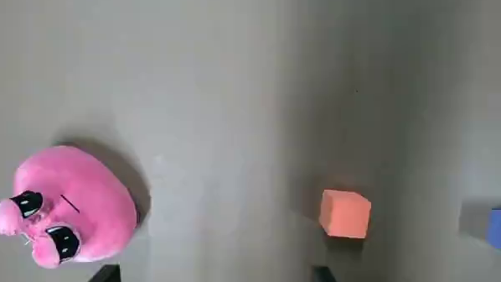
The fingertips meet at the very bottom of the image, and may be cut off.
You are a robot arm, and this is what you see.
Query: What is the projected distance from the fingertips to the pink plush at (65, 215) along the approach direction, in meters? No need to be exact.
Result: About 0.27 meters along the axis.
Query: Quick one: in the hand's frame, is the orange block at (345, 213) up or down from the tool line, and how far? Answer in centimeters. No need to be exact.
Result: Move 7 centimeters down.
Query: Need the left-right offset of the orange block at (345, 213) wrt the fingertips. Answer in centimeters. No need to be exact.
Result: 17 centimeters to the right, approximately.
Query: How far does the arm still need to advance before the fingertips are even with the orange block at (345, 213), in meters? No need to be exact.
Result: Approx. 0.35 meters.
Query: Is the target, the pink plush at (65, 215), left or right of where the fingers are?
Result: Left, that's it.
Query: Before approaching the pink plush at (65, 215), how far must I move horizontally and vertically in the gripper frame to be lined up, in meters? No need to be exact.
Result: Move the gripper 0.22 meters to the left and 0.05 meters down.
